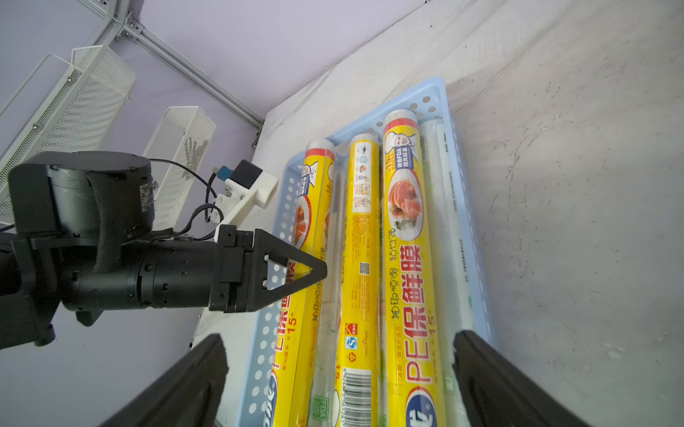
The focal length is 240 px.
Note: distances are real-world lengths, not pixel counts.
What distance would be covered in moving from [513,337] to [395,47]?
18.45 inches

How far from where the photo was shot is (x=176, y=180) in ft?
1.765

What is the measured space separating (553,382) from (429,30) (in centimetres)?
46.7

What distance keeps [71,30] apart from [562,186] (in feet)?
2.988

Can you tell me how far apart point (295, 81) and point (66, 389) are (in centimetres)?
80.7

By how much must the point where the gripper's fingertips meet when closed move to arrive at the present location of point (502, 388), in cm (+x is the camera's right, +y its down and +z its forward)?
(4.6, -0.3, -2.8)

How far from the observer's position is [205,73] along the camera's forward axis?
27.12 inches

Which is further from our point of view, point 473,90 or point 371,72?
point 371,72

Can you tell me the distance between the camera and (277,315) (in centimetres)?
31.9

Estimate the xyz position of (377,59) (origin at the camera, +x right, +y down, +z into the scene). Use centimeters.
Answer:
(8.1, -28.0, 48.3)

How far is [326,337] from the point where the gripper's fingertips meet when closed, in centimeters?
19.2

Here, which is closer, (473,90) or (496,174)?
(496,174)

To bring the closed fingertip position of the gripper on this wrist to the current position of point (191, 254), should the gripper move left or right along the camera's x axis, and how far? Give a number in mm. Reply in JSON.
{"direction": "left", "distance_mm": 124}

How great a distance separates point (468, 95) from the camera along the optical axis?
0.311 m

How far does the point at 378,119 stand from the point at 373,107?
153 mm

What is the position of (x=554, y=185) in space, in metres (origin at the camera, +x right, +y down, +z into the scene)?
(0.197, -0.020, 0.218)

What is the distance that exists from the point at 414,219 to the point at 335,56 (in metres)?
0.511

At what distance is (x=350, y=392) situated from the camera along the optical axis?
195 mm

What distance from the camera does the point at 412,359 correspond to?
0.170 metres

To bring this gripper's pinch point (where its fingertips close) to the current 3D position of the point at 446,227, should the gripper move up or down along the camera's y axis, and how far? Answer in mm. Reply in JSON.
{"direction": "up", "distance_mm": 34}

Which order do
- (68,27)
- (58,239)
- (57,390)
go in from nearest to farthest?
1. (58,239)
2. (57,390)
3. (68,27)

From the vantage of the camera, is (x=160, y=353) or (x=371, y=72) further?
(x=160, y=353)

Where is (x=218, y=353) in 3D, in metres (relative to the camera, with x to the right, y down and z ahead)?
(-0.045, 0.051, 0.091)

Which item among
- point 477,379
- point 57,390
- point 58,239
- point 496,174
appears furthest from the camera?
point 57,390

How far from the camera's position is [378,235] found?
255 mm

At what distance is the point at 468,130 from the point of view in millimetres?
294

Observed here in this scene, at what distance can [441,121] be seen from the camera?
0.887 feet
